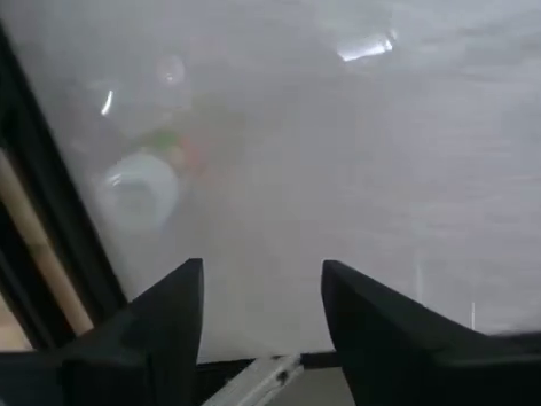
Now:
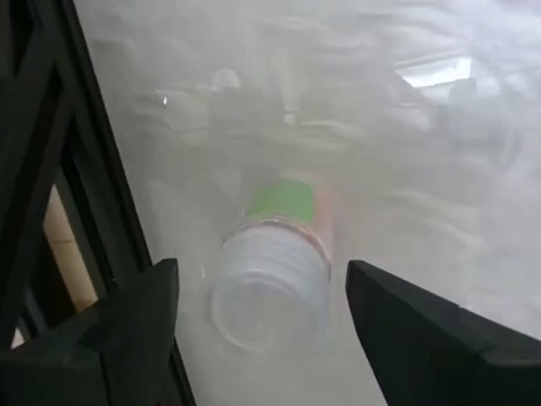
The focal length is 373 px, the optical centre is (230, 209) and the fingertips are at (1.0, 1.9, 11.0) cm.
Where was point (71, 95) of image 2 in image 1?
[8, 86]
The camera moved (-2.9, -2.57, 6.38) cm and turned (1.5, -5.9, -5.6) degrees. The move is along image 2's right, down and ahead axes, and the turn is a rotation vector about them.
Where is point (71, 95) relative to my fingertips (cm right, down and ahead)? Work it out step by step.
Same point in image 1: (8, 86)
Lens distortion: small, but the point shifts too little to triangulate reliably
Depth by eye ≈ 13.4 cm
Right of the camera = (x - centre x) · depth / focal length = (71 - 230) · 13.4 / 373 = -5.7 cm
Down from the camera = (y - centre y) · depth / focal length = (95 - 209) · 13.4 / 373 = -4.1 cm
From the fingertips = (right, down, depth) - fingertips = (-5.7, -4.1, 13.4) - (1.0, 1.9, 11.0) = (-6.7, -6.0, 2.4) cm
Is that point where the fingertips would close? no
